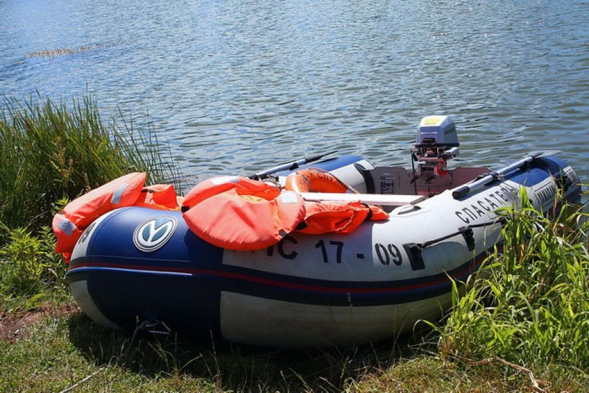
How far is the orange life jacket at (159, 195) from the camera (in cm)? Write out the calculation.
Edge pixels: (139, 196), (183, 200)
Real size ≈ 24.3 cm
Size in pixels = √((183 - 139)² + (200 - 196)²) = 44 px
Focal length ≈ 640 px
Distance = focal length · real size / size in pixels = 640 · 24.3 / 44 = 353.5 cm
